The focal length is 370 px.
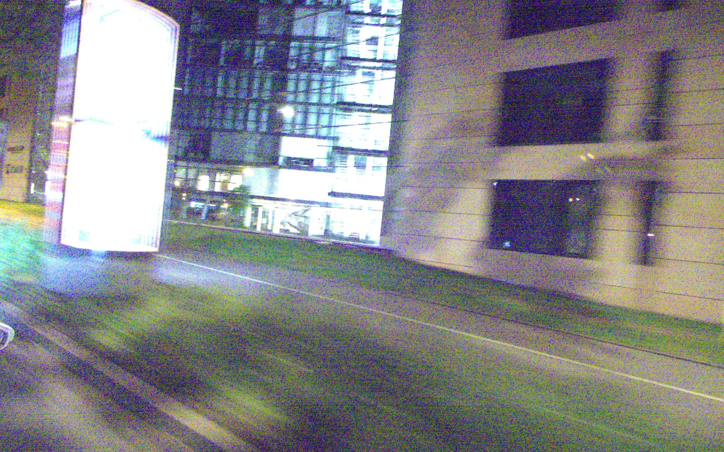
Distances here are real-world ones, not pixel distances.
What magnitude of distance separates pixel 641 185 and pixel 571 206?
287cm

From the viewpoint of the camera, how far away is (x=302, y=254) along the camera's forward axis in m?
11.1

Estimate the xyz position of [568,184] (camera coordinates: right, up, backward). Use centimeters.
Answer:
(621, 151, -1130)

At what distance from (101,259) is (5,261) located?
283cm

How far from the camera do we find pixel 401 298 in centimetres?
803

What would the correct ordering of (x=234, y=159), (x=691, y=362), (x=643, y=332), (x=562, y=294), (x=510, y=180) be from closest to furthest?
(x=691, y=362), (x=643, y=332), (x=562, y=294), (x=510, y=180), (x=234, y=159)

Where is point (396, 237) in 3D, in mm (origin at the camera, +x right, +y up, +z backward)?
(1295, -43, -14859)

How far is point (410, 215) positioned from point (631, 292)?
7051 mm

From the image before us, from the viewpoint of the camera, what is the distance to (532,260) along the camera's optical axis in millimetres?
11588

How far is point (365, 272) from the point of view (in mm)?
9475

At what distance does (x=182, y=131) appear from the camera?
42966 millimetres

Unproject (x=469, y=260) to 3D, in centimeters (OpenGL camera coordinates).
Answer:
(360, -79, -1265)

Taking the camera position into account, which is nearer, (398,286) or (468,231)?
(398,286)

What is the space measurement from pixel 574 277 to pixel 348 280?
6.80 m

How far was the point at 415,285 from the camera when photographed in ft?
28.5

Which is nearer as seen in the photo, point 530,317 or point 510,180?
point 530,317

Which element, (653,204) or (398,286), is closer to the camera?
(398,286)

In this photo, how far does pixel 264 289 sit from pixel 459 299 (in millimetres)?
4079

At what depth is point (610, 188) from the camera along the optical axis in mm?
10601

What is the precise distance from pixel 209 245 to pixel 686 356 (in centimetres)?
1227

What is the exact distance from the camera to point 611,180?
10588mm

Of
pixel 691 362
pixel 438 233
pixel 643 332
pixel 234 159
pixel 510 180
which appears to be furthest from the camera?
pixel 234 159

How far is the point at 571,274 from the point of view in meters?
11.0
